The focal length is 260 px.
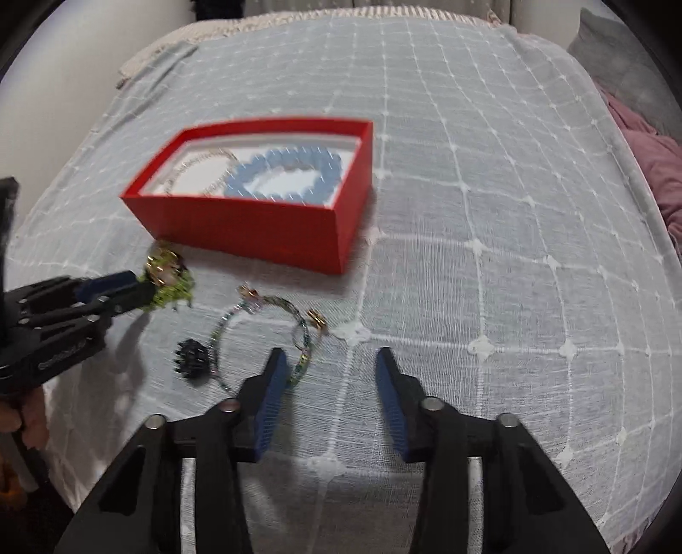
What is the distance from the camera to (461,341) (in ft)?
0.436

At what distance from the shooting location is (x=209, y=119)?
320 millimetres

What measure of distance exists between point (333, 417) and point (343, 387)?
1.7 centimetres

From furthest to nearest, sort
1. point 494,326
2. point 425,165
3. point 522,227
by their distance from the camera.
1. point 425,165
2. point 522,227
3. point 494,326

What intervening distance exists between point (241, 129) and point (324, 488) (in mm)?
254

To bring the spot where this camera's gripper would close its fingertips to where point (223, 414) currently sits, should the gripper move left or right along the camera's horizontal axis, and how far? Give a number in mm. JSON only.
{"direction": "left", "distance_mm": 37}

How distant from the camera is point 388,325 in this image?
142 mm

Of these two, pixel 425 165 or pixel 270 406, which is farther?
pixel 425 165

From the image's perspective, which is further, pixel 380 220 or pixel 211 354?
pixel 380 220

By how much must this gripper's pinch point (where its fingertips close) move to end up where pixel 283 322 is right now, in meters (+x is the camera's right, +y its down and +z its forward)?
(-0.030, -0.016, 0.019)

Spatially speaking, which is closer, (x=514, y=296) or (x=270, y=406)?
(x=270, y=406)

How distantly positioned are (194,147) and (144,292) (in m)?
0.137

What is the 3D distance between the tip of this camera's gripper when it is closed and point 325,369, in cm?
1.0

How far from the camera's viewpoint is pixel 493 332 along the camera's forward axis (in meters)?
0.133

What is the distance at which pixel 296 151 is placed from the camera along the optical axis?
6.48 inches

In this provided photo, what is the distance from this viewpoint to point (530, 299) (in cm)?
14.1

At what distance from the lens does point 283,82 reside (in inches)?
14.91

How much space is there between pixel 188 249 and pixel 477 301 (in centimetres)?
21.2

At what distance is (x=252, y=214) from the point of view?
5.18 inches

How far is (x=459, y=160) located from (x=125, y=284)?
307 millimetres

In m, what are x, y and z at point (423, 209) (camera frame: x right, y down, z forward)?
(0.068, -0.059, 0.185)

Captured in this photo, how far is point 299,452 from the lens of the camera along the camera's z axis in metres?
0.111

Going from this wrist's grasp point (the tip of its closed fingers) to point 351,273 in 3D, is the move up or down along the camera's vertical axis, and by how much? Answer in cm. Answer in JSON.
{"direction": "up", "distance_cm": 4.5}

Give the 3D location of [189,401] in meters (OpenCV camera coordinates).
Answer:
(-0.085, 0.067, 0.126)

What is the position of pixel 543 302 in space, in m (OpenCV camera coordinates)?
(0.145, 0.011, 0.138)

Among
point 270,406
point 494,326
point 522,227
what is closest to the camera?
point 270,406

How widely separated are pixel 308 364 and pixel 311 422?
31mm
